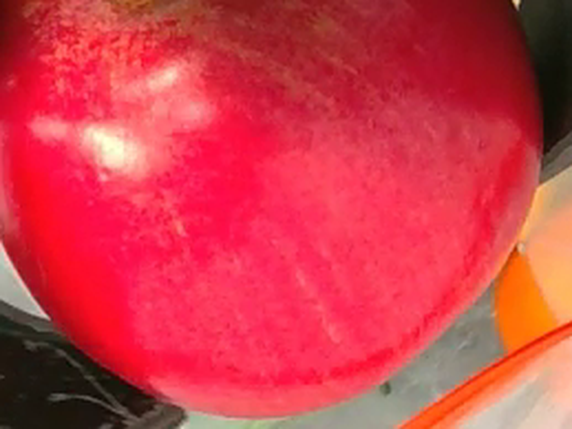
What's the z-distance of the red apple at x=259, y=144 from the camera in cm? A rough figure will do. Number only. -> 9
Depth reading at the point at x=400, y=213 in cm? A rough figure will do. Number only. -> 10
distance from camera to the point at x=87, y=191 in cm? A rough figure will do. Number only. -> 10
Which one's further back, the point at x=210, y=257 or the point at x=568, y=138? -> point at x=568, y=138
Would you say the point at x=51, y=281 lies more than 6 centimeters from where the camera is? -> yes
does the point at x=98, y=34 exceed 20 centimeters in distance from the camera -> no
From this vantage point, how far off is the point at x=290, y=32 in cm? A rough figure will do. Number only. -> 9
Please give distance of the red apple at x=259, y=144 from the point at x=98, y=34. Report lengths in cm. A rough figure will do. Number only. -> 2
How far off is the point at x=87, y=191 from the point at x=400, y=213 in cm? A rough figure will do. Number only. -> 4
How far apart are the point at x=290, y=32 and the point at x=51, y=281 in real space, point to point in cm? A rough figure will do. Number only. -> 4
